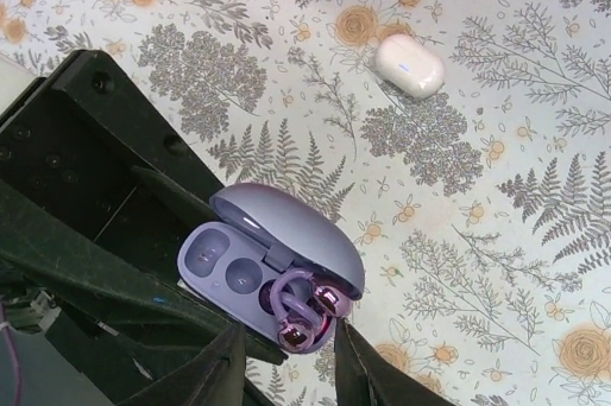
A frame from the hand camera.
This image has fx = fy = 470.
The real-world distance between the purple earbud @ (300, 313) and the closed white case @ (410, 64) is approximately 33.5 cm.
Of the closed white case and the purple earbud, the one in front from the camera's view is the purple earbud.
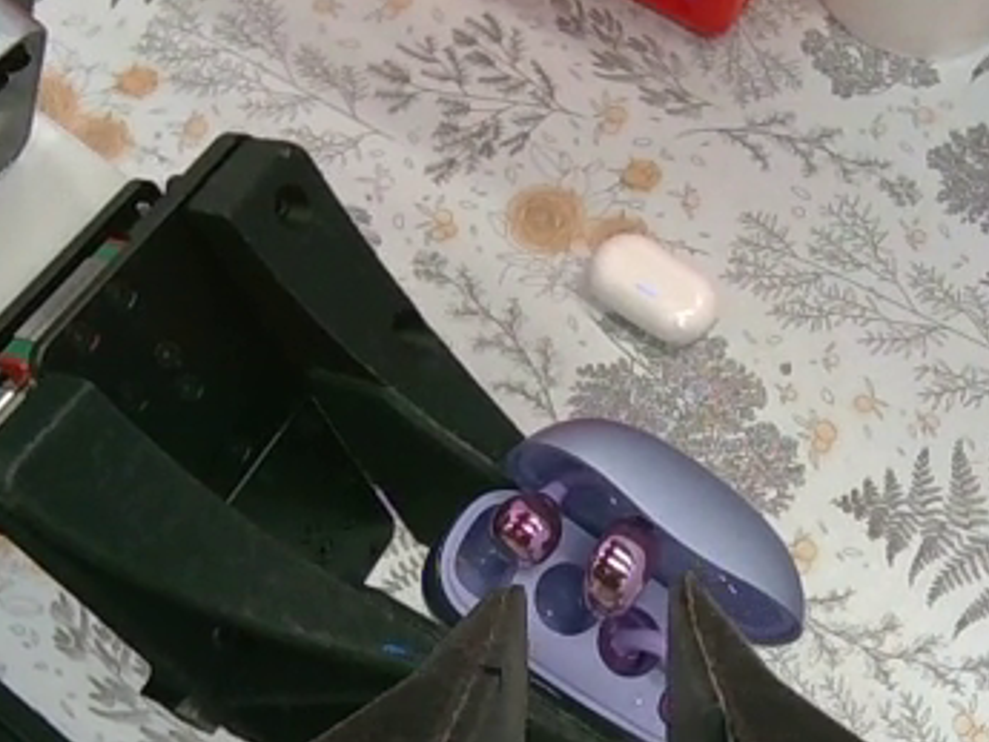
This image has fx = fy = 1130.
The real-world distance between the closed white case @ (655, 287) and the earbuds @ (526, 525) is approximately 35.8 cm.
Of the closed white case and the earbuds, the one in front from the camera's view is the earbuds.
